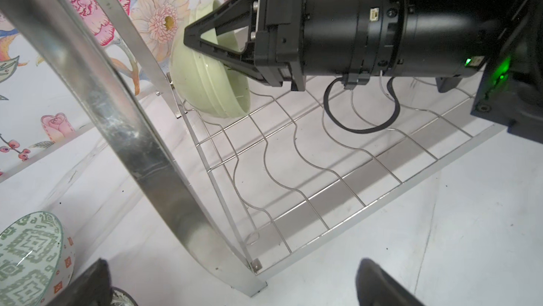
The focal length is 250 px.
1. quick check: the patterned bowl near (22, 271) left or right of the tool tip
left
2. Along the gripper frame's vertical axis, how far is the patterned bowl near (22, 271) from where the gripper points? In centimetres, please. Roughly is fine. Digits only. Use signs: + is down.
19
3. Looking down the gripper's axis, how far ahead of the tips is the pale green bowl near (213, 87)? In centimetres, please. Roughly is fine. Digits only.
17
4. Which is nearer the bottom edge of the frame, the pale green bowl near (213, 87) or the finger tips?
the finger tips
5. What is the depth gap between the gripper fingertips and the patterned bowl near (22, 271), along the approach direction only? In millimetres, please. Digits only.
146
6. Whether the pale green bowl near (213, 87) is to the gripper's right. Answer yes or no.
no
